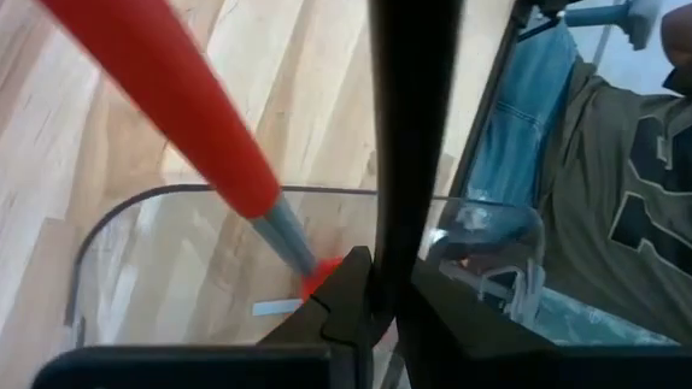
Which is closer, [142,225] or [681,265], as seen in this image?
[142,225]

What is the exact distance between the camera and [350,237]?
0.309m

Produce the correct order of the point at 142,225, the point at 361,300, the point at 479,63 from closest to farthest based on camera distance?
1. the point at 361,300
2. the point at 142,225
3. the point at 479,63

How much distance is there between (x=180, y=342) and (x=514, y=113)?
0.530 metres

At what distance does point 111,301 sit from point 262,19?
0.190m

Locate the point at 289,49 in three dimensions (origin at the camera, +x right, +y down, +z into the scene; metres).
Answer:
(-0.037, -0.094, 0.255)

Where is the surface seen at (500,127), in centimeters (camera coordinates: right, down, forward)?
(22.5, -9.8, 56.7)

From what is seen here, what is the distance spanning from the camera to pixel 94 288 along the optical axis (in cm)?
21.6

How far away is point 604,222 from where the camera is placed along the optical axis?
608 mm

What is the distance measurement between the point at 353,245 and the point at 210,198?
120 millimetres

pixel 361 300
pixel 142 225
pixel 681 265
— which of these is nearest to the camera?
pixel 361 300

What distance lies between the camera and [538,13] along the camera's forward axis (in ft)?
1.260

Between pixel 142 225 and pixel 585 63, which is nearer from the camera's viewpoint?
pixel 142 225

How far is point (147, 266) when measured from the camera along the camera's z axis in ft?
0.754

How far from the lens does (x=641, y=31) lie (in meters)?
0.712

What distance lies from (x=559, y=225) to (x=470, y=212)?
34.7 cm

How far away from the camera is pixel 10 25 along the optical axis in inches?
7.00

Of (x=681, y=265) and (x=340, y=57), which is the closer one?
(x=340, y=57)

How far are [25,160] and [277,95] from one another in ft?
0.457

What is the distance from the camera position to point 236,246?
25.9 centimetres

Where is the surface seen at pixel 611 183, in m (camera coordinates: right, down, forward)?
(0.419, -0.017, 0.611)

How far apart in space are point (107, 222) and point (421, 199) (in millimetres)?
210

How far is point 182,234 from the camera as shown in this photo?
0.238 m
